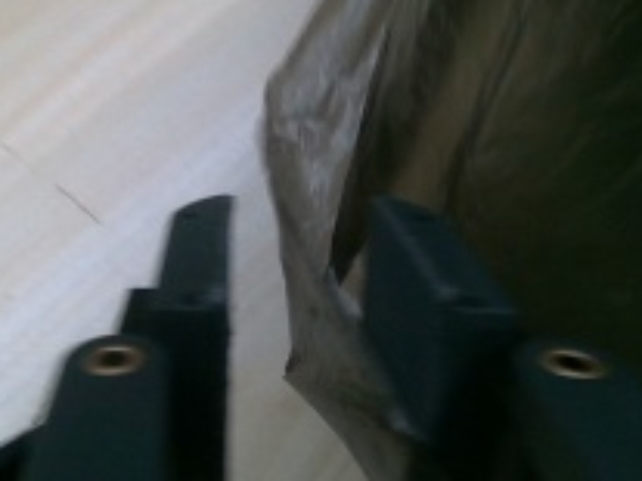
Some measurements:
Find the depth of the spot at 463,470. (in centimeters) about 8.1 cm
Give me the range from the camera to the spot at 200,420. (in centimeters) about 8.0 cm
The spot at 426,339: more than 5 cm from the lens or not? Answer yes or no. yes
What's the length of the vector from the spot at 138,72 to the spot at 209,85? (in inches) about 1.0 in
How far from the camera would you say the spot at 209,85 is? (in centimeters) about 22.8 cm
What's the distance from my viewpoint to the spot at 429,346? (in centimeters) about 8.1 cm
